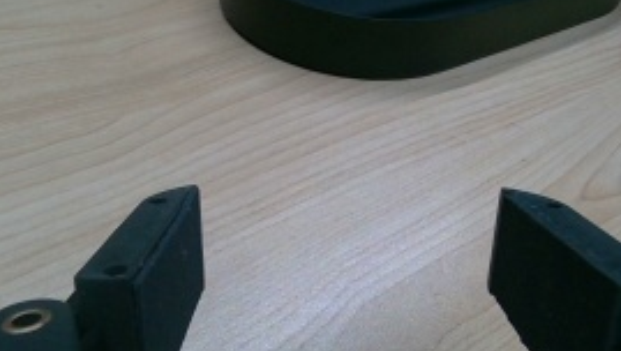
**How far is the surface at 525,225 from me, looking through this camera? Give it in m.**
about 0.090 m

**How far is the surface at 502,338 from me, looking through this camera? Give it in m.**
about 0.150 m

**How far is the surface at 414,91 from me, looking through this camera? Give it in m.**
about 0.240 m

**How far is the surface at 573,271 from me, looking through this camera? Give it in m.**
about 0.077 m

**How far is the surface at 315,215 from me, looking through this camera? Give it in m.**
about 0.178 m

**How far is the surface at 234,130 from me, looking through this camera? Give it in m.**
about 0.206 m

